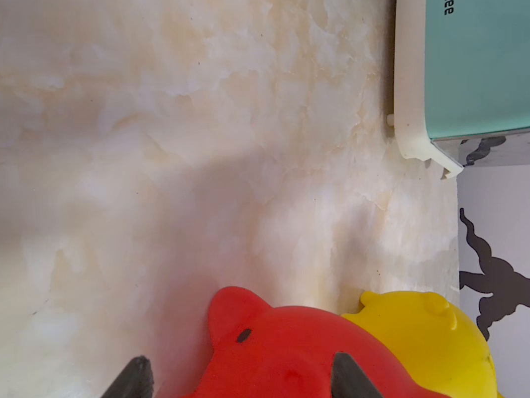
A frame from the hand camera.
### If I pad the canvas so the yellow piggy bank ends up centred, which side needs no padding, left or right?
left

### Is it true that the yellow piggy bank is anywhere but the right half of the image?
no

